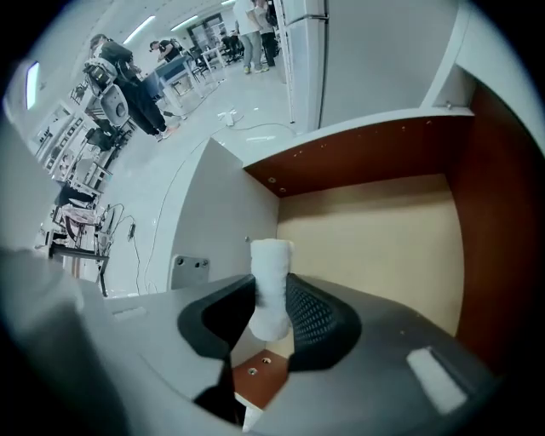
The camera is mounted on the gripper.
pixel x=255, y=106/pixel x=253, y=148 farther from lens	pixel x=255, y=106
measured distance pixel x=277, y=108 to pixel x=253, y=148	55.4 cm
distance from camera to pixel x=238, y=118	105.2 cm
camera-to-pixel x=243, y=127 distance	98.7 cm
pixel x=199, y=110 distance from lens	134.2 cm
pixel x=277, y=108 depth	101.0 cm
